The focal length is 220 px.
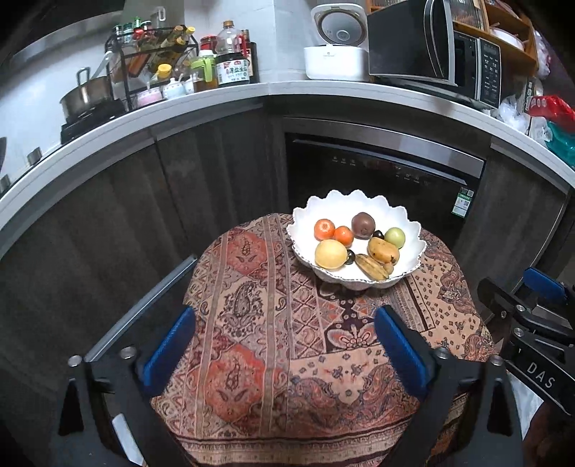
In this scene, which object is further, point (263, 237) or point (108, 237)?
point (263, 237)

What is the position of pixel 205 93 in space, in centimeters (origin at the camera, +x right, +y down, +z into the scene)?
(-17.4, -33.3, 38.2)

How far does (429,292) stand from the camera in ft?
1.192

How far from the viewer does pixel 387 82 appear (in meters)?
0.553

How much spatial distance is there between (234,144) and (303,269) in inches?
15.05

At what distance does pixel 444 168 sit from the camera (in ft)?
1.428

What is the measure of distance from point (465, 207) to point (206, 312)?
2.214 ft

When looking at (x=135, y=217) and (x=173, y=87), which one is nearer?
(x=135, y=217)

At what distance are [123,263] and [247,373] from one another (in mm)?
344

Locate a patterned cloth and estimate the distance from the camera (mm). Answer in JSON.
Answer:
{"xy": [272, 323], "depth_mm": 353}

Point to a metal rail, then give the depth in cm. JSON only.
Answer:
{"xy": [139, 308], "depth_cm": 44.7}

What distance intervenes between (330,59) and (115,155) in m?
0.756

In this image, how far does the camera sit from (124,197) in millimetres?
344

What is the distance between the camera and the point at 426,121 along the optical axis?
388mm

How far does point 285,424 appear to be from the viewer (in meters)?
0.223

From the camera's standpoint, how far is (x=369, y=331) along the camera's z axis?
1.073ft

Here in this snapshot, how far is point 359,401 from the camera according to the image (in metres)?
0.239

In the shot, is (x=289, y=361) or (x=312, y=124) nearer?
(x=289, y=361)

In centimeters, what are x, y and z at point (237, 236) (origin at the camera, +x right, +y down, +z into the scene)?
(-11.4, -1.9, 53.1)

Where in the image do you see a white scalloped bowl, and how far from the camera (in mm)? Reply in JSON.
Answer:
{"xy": [410, 230], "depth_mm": 432}
